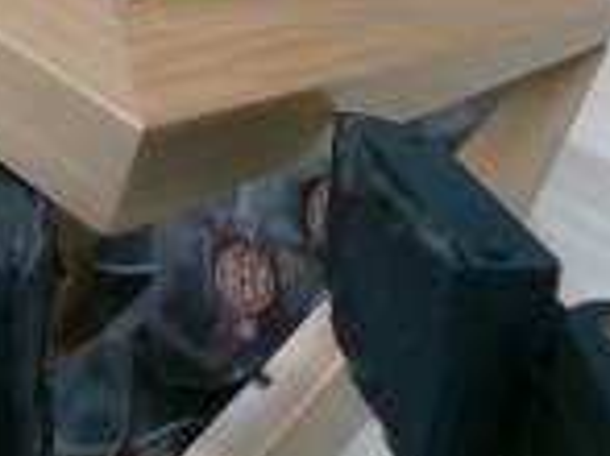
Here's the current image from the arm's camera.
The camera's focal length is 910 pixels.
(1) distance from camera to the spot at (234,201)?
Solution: Somewhere near 24.4 cm.
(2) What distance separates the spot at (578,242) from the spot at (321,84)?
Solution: The distance is about 24.2 cm.
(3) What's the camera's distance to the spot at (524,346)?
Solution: I'd say 7.7 cm.
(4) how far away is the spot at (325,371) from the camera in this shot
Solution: The camera is 19.5 cm from the spot at (325,371).
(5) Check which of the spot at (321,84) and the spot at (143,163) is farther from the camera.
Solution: The spot at (321,84) is farther.
